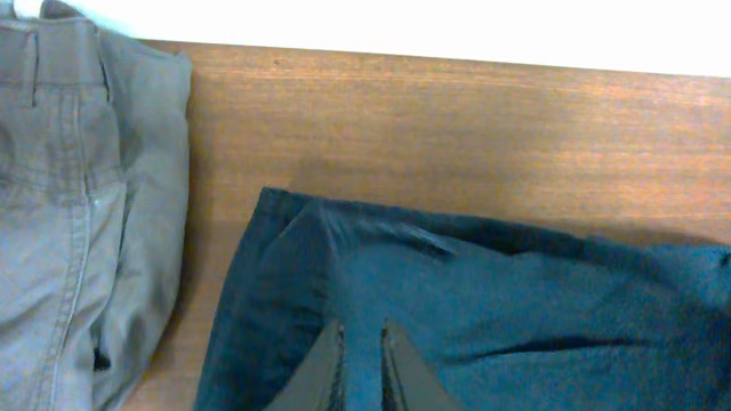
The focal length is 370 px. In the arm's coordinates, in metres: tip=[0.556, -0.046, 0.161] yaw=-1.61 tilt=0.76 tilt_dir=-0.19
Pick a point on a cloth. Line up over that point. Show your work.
Cloth: pixel (95, 89)
Where the gripper would land: (330, 325)
Gap right in the picture: about -0.155 m
Gap up in the picture: about 0.141 m
Picture right, in the arm's axes = (cos(yaw), sin(yaw)) = (cos(-1.61), sin(-1.61)) = (-0.039, -0.999)
Picture up, in the arm's axes = (-sin(yaw), cos(yaw)) = (0.999, -0.039)
Move = gap right * picture right + gap up * picture up = -0.155 * (-0.039, -0.999) + 0.141 * (0.999, -0.039) = (0.147, 0.149) m
Target = tip + move = (0.556, -0.046) + (0.147, 0.149) = (0.703, 0.103) m
Length of the move = sqrt(0.147^2 + 0.149^2) = 0.209 m
Lined up before moving (within 0.02 m)? 0.209 >= 0.02, so no
